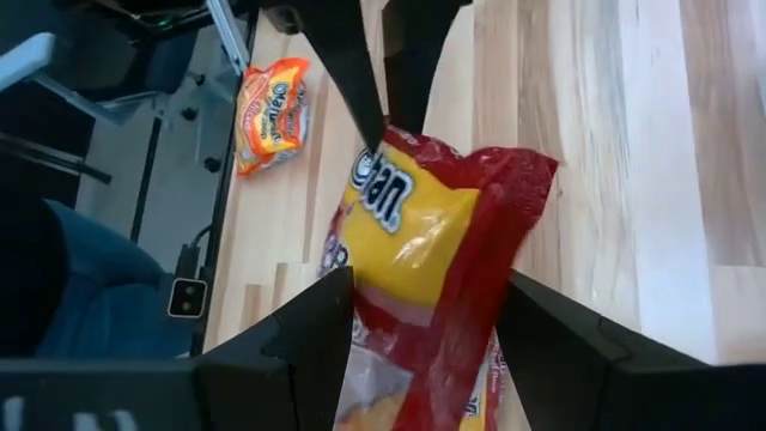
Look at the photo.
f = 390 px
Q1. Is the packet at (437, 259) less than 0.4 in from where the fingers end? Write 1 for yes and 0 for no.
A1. 0

